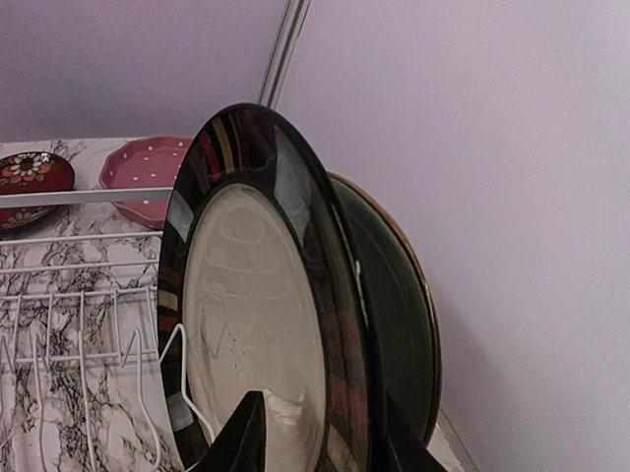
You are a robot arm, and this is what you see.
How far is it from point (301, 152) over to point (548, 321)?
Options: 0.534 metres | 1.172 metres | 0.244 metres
0.244 metres

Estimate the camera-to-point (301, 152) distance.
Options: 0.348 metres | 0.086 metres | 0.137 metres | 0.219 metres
0.086 metres

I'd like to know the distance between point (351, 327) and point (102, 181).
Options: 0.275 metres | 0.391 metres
0.391 metres

